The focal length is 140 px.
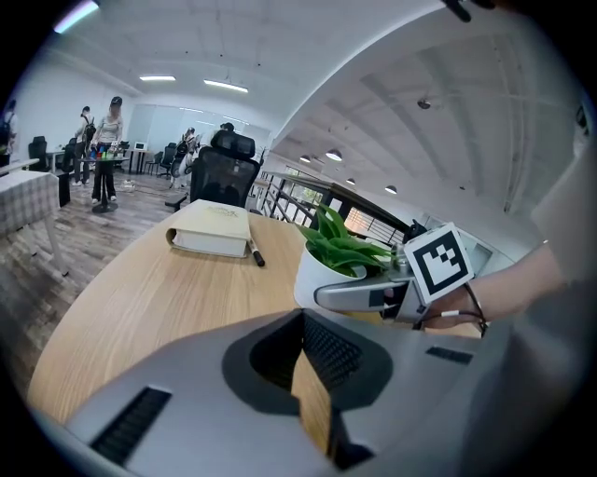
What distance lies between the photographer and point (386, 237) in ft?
18.377

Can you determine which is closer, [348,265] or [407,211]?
[348,265]

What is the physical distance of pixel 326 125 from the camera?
398.8cm

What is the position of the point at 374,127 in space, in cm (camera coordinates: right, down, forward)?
(225.1, -330.4, 317.7)

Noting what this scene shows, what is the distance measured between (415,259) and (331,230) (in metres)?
0.123

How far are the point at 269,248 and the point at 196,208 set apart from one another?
22.2cm

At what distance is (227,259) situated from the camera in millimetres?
258

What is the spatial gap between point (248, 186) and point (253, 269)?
106.5cm

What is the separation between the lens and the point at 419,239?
0.406 feet

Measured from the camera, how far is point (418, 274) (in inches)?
4.63

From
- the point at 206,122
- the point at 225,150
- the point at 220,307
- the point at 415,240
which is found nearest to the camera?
the point at 415,240

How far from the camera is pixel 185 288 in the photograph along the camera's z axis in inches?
6.42

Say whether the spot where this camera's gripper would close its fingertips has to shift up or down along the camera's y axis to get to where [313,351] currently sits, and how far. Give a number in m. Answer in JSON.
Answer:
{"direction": "down", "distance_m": 0.027}

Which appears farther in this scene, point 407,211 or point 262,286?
point 407,211

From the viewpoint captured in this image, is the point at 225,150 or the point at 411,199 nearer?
the point at 225,150

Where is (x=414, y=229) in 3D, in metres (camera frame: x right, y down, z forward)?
(0.912, -0.074, 0.913)

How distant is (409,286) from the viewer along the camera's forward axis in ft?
0.398

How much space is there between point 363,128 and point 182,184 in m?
5.491

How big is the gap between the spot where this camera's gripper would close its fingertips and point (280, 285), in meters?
0.150

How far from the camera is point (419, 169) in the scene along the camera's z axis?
390.1 cm

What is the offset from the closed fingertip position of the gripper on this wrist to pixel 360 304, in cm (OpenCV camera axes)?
(6.1, 1.8, 2.9)

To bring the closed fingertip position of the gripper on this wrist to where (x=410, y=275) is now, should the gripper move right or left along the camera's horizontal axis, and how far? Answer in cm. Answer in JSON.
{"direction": "right", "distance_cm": 11.6}

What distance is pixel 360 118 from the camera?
3.095 metres

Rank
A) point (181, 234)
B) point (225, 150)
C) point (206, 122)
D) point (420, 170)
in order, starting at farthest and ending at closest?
point (420, 170) → point (206, 122) → point (225, 150) → point (181, 234)

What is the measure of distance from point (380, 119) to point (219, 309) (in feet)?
15.775

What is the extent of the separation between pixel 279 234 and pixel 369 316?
1.173 ft

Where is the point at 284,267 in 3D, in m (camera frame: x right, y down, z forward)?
(-0.031, 0.064, 0.309)
